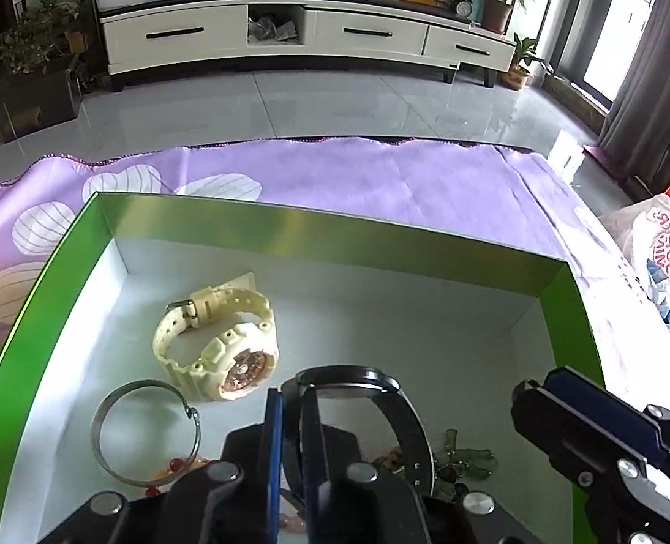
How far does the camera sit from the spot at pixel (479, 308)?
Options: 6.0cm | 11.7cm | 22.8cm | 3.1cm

22.8cm

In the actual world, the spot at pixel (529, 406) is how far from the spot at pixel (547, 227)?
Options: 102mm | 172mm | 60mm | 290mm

290mm

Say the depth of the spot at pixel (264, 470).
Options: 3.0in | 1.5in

3.0in

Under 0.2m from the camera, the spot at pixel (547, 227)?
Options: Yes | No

No

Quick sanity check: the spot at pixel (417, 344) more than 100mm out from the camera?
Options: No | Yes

Yes

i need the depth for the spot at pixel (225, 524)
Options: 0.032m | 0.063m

0.063m

